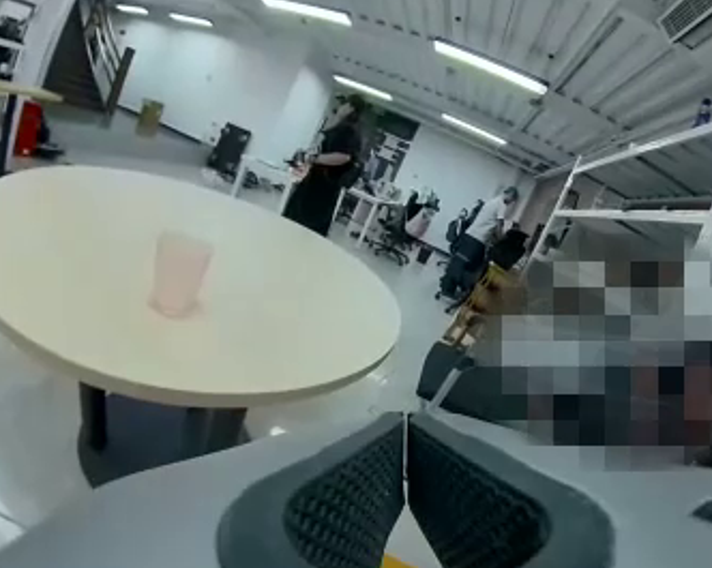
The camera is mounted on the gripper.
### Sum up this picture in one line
A gripper's view of a round table with a pinkish cup on it, in an office or lab with two people in the background.

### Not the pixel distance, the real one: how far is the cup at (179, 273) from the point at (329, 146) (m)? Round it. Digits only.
2.1

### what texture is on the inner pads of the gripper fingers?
a dark grid of small bumps

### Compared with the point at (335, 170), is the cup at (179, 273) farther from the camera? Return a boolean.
false

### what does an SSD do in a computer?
It stores files and programs on flash memory, even when the power is off.

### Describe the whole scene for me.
It's a tilted wide-angle view of a bright workspace with white walls and strip lights on the ceiling. A pale round table with a translucent pinkish cup on it fills the left side, and two dark gripper fingers stick up at the bottom. Two people are in the background near desks and chairs, and part of the right side is pixelated.

